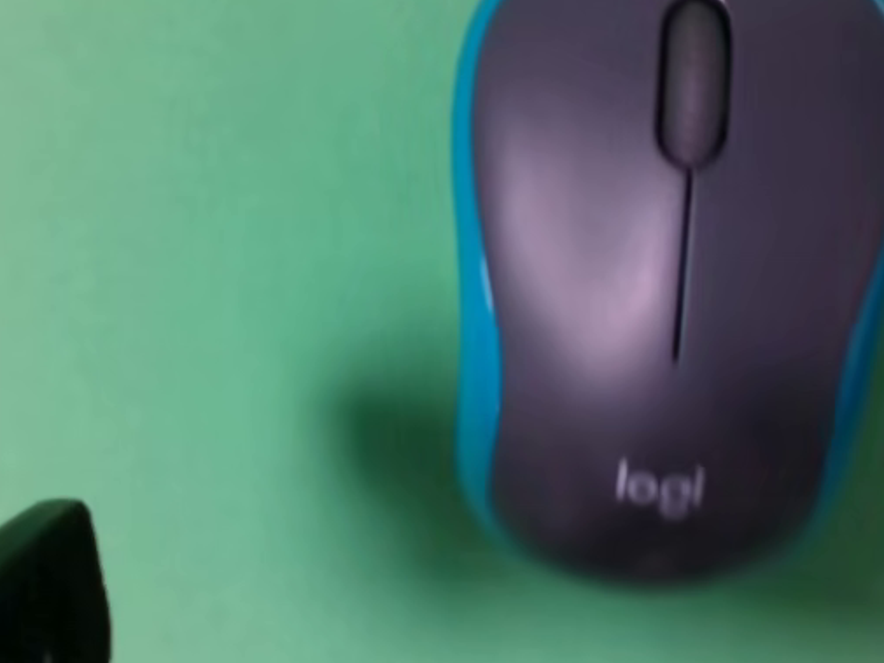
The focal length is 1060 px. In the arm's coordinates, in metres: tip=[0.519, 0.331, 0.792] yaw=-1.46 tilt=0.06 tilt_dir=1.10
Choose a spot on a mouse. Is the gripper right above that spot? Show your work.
Mouse: at (683, 228)
Going straight down, the gripper lands at: (527, 497)
Gap right in the picture ≈ 0.018 m
Gap up in the picture ≈ 0.036 m
Picture right, in the arm's axes = (cos(yaw), sin(yaw)) = (cos(-1.46), sin(-1.46)) = (0.111, -0.994)
Picture up, in the arm's axes = (-sin(yaw), cos(yaw)) = (0.994, 0.111)
Move = gap right × picture right + gap up × picture up = 0.018 × (0.111, -0.994) + 0.036 × (0.994, 0.111) = (0.038, -0.014) m
Goal = tip + move = (0.519, 0.331) + (0.038, -0.014) = (0.557, 0.317) m
Length of the move = √(0.038² + (-0.014)²) = 0.040 m
Lined up (within 0.02 m)? 0.040 ≥ 0.02, so no
